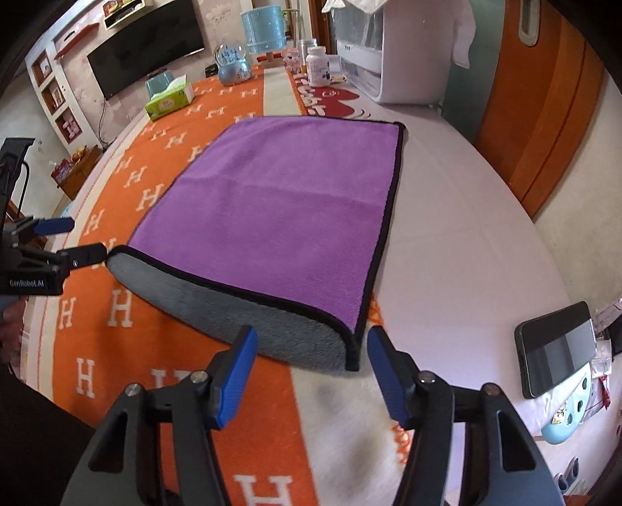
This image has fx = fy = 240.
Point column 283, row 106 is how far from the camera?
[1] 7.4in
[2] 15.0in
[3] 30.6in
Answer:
2
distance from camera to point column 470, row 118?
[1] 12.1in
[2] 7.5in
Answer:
1
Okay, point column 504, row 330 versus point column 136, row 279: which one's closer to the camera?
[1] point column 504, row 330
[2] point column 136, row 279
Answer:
1
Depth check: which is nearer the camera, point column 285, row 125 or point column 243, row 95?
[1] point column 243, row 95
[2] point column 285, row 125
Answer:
2
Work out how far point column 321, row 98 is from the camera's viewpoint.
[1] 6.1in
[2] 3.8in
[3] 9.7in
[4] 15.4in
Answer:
4
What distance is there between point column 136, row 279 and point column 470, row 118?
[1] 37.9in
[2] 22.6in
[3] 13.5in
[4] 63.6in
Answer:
2
